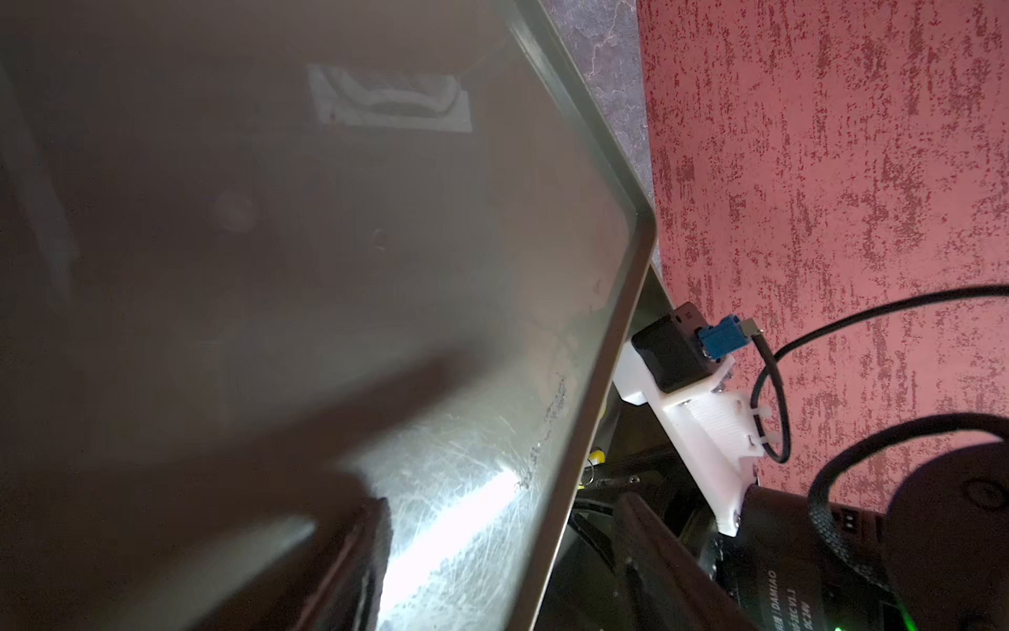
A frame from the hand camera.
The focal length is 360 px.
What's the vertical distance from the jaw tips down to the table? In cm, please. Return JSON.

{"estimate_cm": 2}

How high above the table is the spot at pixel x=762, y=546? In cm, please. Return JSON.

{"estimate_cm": 6}

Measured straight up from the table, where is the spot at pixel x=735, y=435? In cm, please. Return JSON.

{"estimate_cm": 4}

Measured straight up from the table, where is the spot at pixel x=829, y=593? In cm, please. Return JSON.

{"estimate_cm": 8}

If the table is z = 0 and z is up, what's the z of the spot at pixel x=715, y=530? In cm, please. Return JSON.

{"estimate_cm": 4}

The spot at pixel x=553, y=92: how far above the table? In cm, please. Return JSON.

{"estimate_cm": 0}

